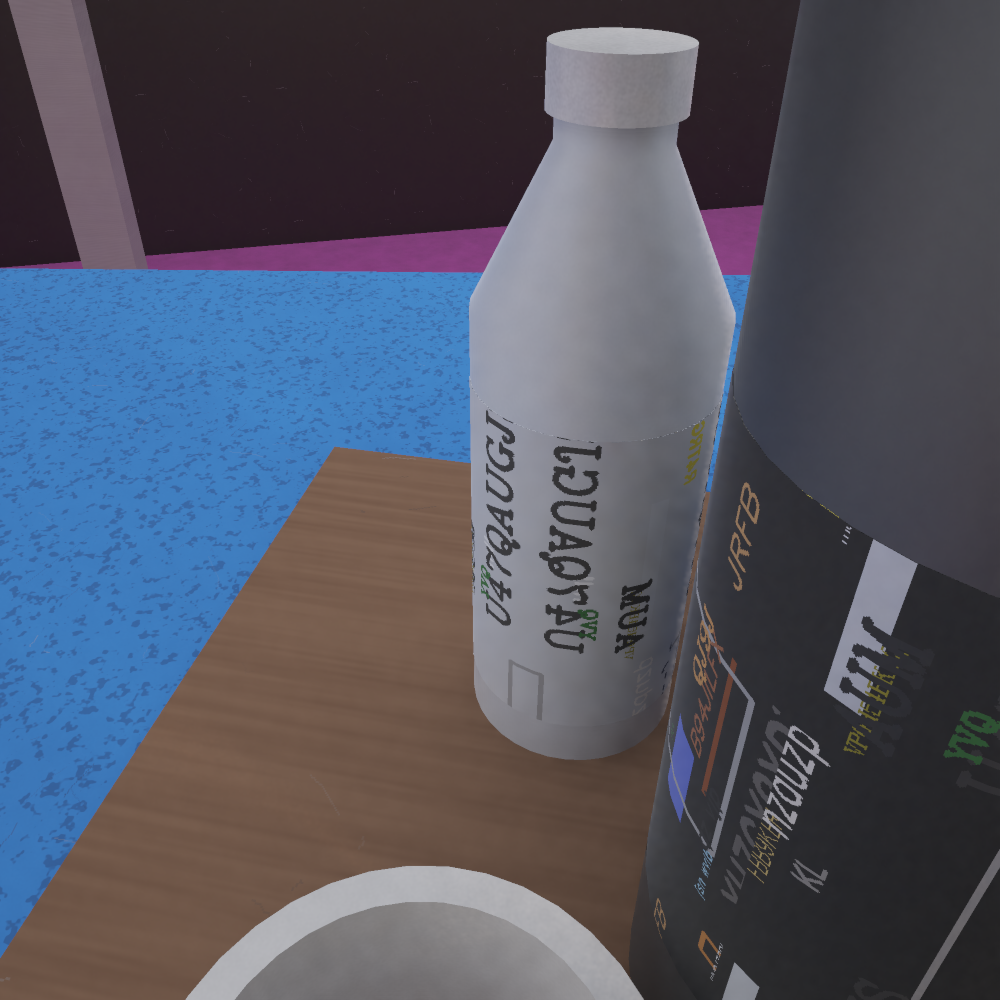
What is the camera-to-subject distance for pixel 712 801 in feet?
0.472

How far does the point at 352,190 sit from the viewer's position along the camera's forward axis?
8.951 feet

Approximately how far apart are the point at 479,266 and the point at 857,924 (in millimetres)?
2624

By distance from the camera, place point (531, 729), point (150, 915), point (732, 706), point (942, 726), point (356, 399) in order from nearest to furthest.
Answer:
1. point (942, 726)
2. point (732, 706)
3. point (150, 915)
4. point (531, 729)
5. point (356, 399)

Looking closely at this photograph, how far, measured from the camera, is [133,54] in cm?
237.9

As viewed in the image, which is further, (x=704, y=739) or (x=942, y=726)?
(x=704, y=739)

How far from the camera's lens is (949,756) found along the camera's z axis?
0.103 m

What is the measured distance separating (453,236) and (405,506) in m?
2.619

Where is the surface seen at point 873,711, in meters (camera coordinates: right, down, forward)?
(0.045, 0.025, 0.107)

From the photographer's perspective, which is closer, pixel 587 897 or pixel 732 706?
pixel 732 706

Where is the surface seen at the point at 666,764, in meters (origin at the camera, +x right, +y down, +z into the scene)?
(0.031, 0.050, 0.168)

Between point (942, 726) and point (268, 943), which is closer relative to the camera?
point (942, 726)

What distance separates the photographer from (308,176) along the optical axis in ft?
8.766

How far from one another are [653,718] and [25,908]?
17.5cm

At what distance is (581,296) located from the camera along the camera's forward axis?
0.183m

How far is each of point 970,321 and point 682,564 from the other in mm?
155

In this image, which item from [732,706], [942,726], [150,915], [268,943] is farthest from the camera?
[150,915]

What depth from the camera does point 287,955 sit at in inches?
6.66

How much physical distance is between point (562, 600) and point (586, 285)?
0.081 metres

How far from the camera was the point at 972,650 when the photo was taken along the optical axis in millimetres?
95

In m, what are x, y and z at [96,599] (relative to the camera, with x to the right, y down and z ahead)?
(-0.144, 0.035, 0.317)

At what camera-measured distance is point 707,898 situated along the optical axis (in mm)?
154
